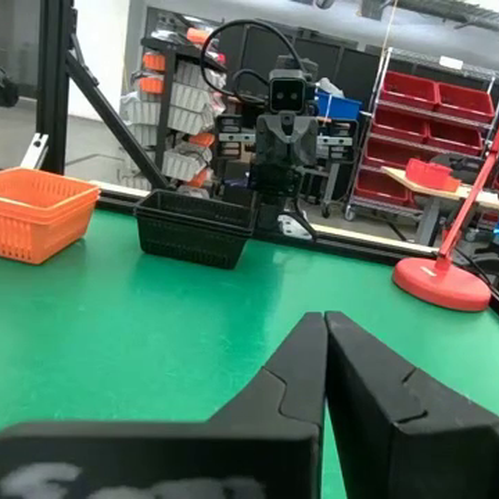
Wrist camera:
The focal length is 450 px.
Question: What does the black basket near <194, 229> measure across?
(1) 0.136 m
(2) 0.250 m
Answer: (1) 0.136 m

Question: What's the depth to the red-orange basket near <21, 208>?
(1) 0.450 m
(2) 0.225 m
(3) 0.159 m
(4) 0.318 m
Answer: (1) 0.450 m

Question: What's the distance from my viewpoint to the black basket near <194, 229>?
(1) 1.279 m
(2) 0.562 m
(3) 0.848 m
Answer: (2) 0.562 m

